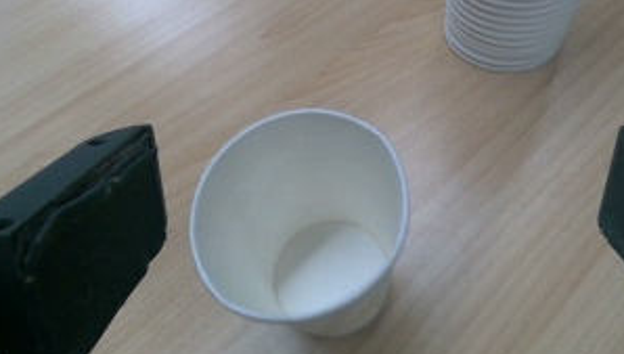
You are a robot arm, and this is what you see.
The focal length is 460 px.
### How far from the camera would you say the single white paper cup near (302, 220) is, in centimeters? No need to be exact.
22 centimeters

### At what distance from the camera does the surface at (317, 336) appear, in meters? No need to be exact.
0.20 meters

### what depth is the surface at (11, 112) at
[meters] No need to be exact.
0.31 meters

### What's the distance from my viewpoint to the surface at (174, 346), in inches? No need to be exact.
8 inches

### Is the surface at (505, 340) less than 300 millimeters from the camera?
yes

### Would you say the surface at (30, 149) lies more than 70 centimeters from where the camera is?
no

